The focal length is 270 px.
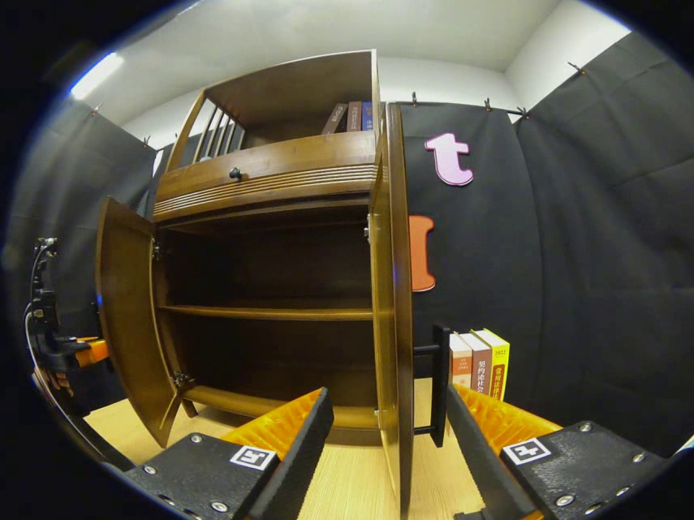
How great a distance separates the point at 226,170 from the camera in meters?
0.516

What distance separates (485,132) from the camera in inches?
37.94

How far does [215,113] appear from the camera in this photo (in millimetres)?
780

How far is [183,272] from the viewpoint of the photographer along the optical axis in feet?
2.167

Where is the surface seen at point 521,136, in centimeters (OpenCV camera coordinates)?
(82.7, -71.6, 93.2)

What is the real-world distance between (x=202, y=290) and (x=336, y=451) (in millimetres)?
658

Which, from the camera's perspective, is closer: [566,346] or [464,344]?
[464,344]

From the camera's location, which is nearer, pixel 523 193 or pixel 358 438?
pixel 358 438

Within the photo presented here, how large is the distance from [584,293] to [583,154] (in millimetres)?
610

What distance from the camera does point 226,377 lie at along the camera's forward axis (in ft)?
2.294

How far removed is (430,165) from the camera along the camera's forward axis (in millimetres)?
987

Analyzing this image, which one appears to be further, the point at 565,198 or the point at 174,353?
the point at 565,198

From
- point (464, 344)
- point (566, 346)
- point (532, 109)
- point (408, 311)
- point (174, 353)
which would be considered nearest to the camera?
point (408, 311)

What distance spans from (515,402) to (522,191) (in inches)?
42.08

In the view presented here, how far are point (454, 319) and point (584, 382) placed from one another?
2.046 ft

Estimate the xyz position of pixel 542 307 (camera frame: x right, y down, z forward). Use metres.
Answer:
(0.798, 0.218, 0.831)

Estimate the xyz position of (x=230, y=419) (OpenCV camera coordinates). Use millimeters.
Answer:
(-371, 520, 574)

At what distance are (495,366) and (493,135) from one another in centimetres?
113.1

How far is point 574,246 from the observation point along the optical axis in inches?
27.31

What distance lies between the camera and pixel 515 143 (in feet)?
3.037

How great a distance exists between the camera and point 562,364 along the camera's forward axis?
2.217 feet

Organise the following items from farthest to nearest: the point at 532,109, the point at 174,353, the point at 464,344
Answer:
the point at 532,109, the point at 174,353, the point at 464,344

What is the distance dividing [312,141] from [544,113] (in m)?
1.114
